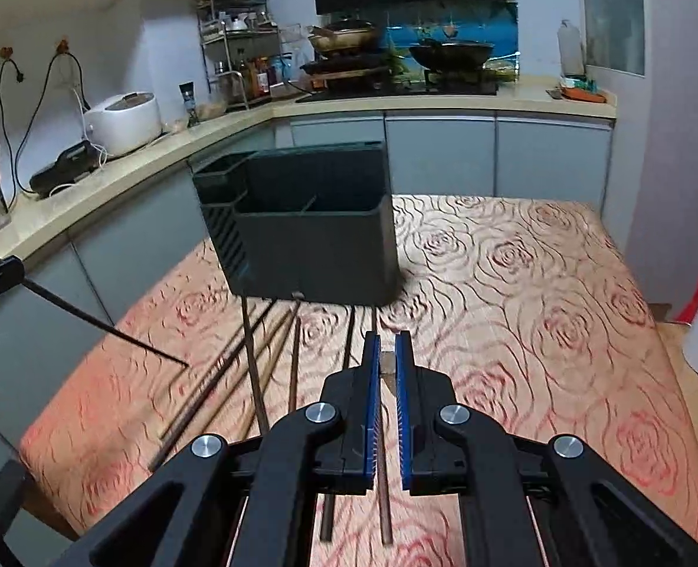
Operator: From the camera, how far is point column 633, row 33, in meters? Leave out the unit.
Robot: 0.552
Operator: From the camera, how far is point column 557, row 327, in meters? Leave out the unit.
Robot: 0.321
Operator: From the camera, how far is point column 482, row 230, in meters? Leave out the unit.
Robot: 0.498
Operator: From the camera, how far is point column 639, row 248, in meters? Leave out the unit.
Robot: 0.750
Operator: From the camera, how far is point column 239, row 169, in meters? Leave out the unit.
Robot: 0.370
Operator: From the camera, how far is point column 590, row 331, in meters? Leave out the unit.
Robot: 0.305
